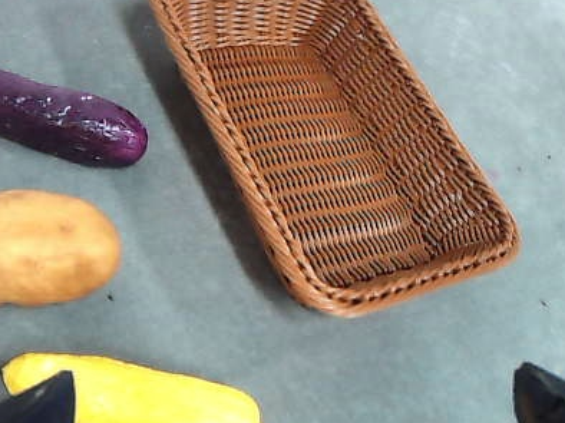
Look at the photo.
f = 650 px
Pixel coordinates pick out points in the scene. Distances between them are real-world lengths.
Measured point to point, the spot at (419, 247) and the spot at (200, 98) are 0.20 m apart.
Measured point to point, the spot at (495, 310) and the spot at (492, 195) are 0.09 m apart.
Measured point to point, the spot at (218, 360) and the spot at (135, 191) are 0.13 m apart.
Seen from the camera, the spot at (200, 98) lies at a depth of 0.44 m.
Seen from the camera, the spot at (492, 195) lies at a depth of 0.48 m.
Between the spot at (521, 72) and the spot at (419, 247), the one more in the foreground is the spot at (419, 247).
